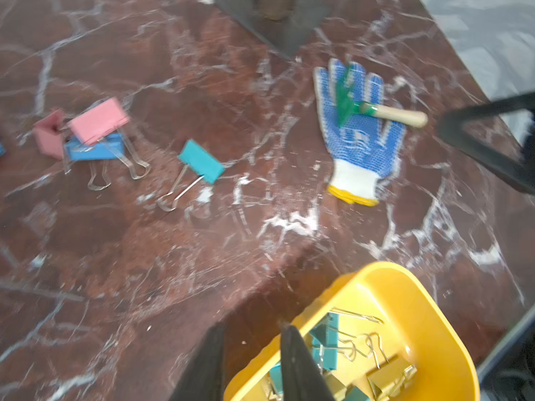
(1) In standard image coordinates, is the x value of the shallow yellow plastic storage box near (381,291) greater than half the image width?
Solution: yes
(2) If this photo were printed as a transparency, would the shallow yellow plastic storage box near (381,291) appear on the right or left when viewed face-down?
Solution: left
